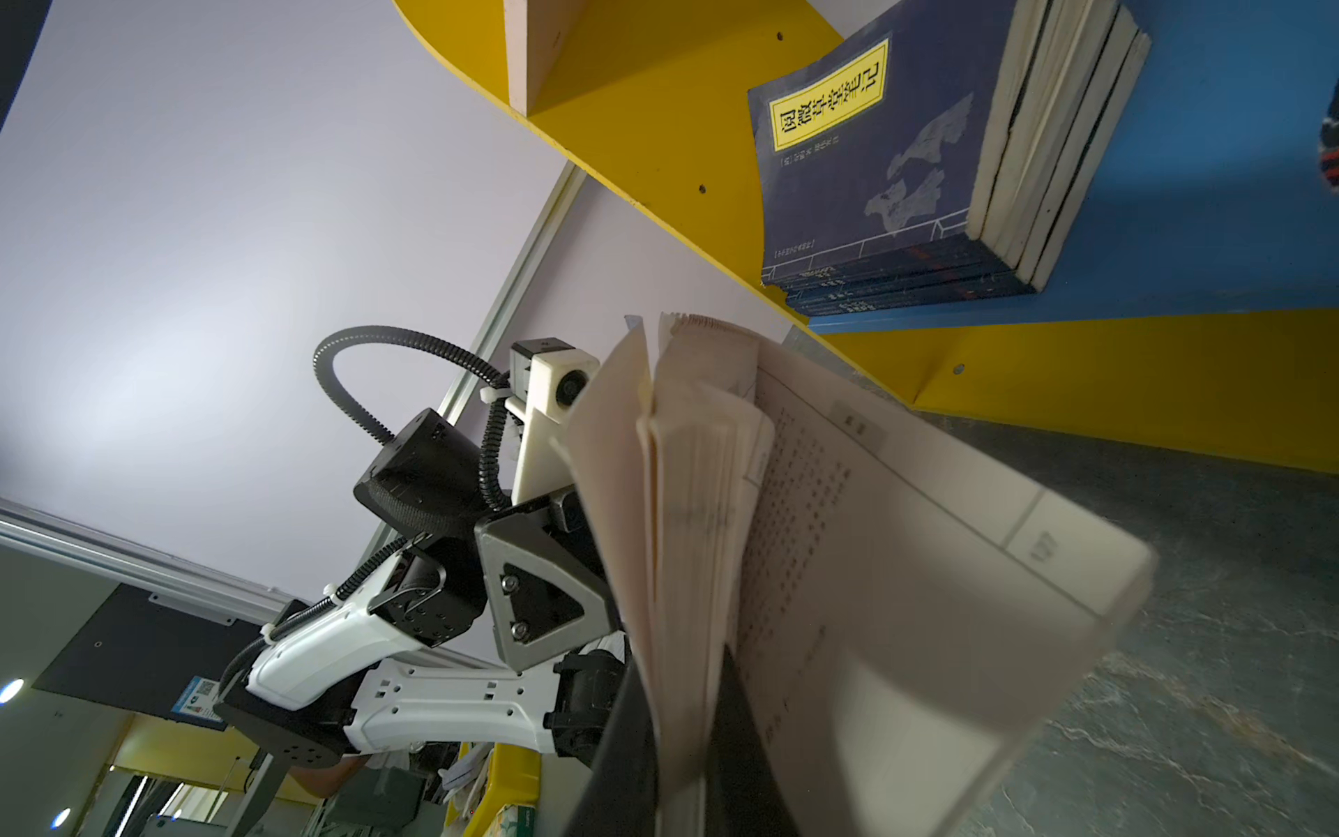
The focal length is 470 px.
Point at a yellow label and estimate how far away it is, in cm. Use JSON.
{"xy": [816, 109], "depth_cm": 31.4}
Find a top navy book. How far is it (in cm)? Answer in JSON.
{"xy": [872, 123], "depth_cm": 27.2}
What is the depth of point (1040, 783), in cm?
25.1
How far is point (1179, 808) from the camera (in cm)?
20.9
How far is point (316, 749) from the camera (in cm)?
41.0
